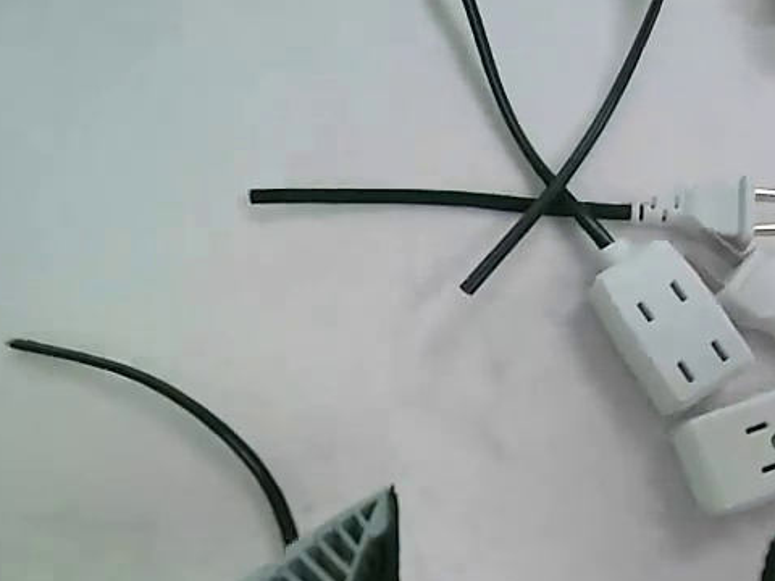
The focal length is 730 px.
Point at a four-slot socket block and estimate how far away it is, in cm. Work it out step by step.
Location: (670, 323)
Edges: (614, 247), (712, 391)
Size in the image = sqrt((712 - 614)^2 + (391 - 247)^2) = 174 px
Physical size: about 5.3 cm
Depth = focal length * physical size / size in the image = 730 * 5.3 / 174 = 22.2 cm
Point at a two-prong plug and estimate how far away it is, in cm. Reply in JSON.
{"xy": [716, 207], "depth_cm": 23.4}
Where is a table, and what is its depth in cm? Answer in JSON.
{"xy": [120, 126], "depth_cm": 26.6}
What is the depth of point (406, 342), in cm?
24.3
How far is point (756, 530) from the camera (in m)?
0.227
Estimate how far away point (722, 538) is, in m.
0.227
